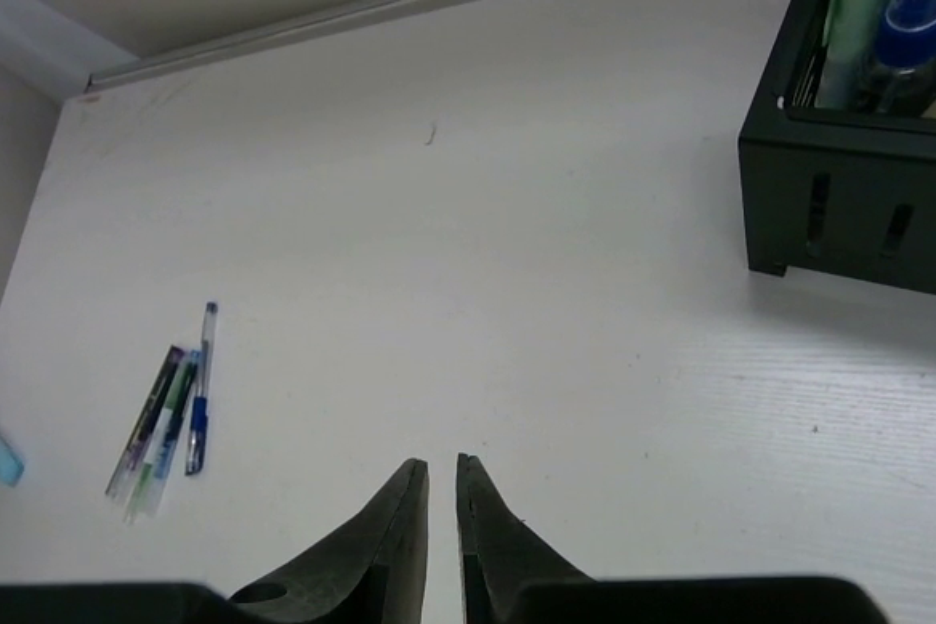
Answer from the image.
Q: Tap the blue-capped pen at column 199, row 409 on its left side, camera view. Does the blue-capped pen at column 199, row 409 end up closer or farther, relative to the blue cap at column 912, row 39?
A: Closer.
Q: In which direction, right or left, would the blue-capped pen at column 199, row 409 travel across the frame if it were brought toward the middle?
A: Right.
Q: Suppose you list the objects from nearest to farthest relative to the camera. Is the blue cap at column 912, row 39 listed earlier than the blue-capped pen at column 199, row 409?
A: Yes.
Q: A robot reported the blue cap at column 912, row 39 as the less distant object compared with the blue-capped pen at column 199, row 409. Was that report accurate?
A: Yes.
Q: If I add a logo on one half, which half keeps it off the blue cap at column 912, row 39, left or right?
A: Left.
